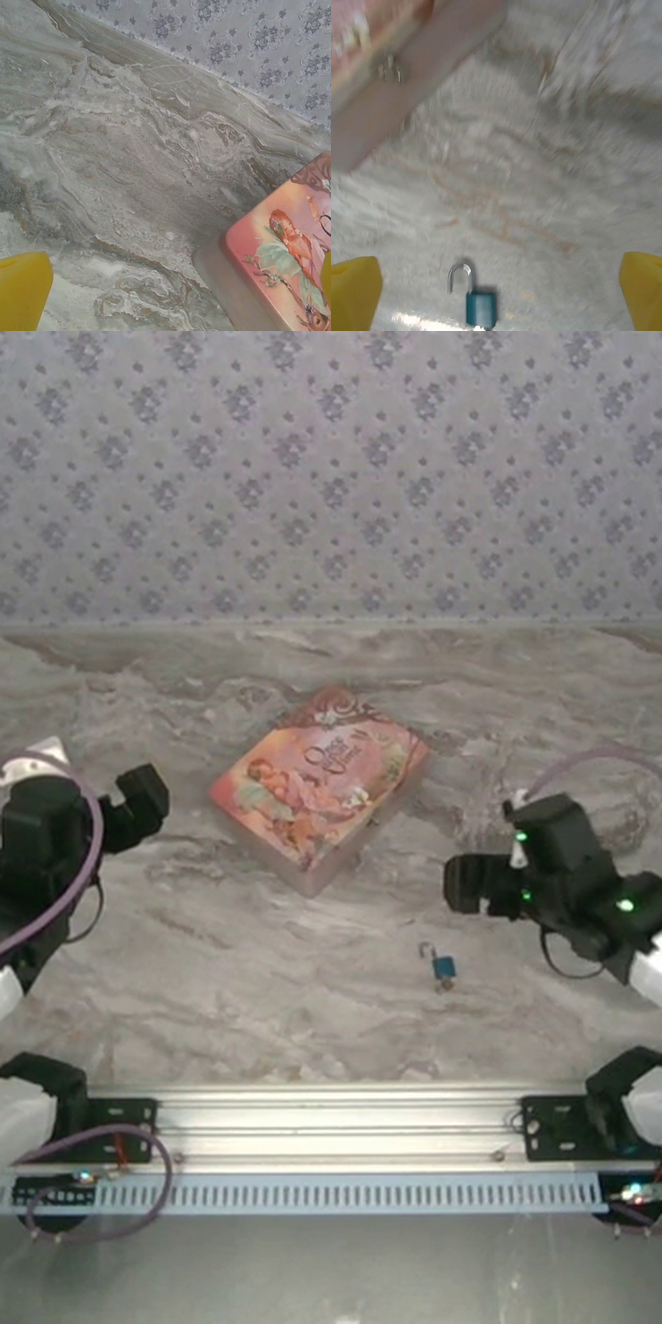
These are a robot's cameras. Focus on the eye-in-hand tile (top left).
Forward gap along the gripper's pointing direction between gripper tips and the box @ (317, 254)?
It's 0.149 metres.

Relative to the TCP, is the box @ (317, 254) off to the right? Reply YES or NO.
YES.

